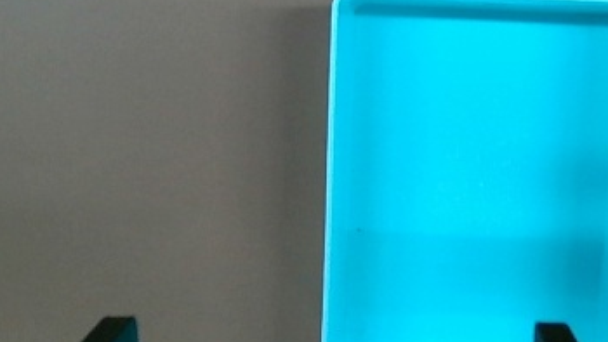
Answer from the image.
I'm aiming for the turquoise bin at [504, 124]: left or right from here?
Hmm, right.
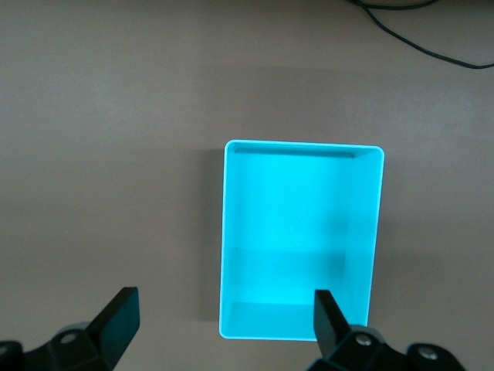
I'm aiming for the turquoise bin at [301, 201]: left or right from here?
Hmm, right.
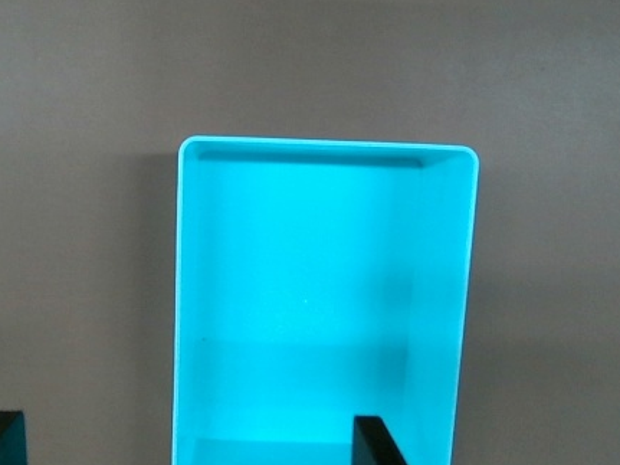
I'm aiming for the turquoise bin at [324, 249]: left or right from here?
Hmm, right.
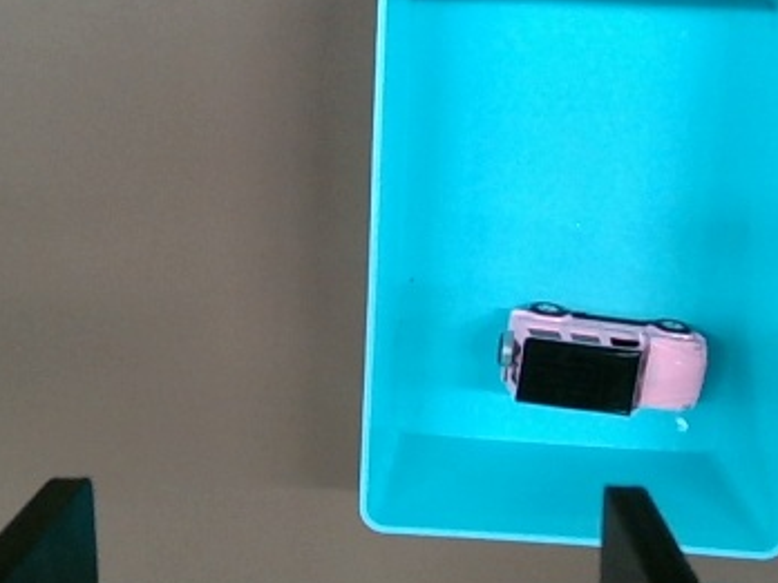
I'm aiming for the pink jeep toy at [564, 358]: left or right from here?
Hmm, right.
